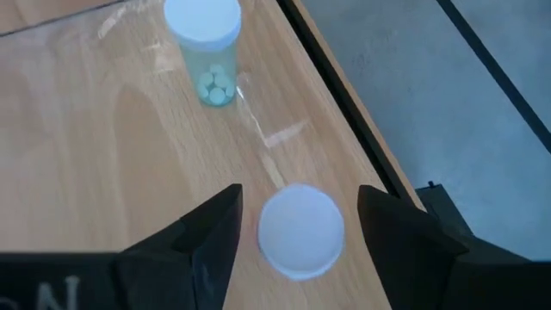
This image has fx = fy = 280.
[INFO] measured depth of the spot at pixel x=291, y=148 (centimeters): 15.1
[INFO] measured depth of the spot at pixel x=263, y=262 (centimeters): 13.5
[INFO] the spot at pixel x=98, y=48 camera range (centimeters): 15.4
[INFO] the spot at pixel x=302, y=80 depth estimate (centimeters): 16.3
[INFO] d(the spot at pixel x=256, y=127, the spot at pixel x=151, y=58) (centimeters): 7.1
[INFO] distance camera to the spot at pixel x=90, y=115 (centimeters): 14.4
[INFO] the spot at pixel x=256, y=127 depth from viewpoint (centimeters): 15.2
